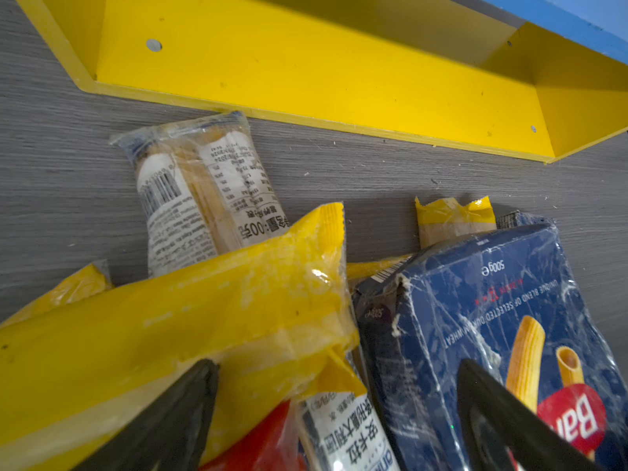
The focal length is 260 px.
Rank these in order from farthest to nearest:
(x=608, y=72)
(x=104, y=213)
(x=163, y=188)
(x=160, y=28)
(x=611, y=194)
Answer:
(x=611, y=194) → (x=608, y=72) → (x=160, y=28) → (x=104, y=213) → (x=163, y=188)

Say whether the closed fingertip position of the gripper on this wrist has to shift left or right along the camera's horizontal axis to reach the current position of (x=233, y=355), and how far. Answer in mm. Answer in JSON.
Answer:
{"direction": "left", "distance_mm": 36}

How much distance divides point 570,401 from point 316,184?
0.210 meters

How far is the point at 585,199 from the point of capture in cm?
34.6

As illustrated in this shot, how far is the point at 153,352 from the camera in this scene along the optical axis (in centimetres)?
10.2

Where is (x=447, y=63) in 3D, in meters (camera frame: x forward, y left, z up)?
(0.294, -0.160, 0.192)

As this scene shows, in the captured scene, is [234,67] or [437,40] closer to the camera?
[234,67]

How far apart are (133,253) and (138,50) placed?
13.5 centimetres

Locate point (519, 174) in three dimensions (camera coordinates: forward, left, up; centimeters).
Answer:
(31.2, -26.2, 7.2)

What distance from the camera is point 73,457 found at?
9.3 centimetres

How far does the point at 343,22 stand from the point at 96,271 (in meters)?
0.285

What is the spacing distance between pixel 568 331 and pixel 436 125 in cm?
20.4

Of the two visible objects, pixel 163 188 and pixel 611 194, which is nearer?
pixel 163 188

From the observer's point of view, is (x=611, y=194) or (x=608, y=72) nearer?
(x=608, y=72)

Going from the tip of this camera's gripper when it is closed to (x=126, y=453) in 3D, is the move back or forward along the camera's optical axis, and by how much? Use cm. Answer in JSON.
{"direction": "back", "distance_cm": 3.2}

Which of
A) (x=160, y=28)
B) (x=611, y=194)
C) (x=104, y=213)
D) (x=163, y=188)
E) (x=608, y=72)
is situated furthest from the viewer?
(x=611, y=194)

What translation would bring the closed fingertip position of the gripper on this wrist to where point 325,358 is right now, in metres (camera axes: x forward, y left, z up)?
(0.012, 0.001, 0.001)

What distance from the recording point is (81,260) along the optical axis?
0.171 meters

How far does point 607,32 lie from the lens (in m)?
0.147

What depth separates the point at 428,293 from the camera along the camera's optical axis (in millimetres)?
129

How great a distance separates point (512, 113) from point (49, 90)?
1.483 ft

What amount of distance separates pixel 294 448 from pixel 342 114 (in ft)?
0.739

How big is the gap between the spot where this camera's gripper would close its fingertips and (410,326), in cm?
5.0

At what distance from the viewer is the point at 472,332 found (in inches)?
5.30

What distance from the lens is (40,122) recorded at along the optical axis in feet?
0.586

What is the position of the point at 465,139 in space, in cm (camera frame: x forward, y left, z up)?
(27.8, -17.0, 10.0)

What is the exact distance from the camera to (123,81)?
0.186 meters
